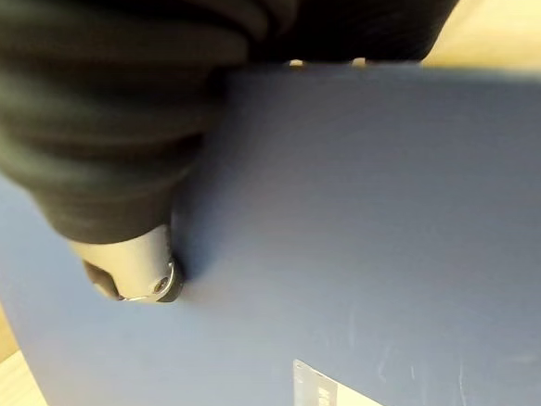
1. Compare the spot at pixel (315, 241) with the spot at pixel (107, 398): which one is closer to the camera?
spot at pixel (315, 241)
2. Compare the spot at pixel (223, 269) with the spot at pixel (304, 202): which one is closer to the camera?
spot at pixel (304, 202)
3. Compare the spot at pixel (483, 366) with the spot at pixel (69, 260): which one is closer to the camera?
spot at pixel (483, 366)
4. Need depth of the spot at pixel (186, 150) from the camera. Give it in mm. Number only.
80
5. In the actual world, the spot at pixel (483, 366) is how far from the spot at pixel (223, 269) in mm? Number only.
76
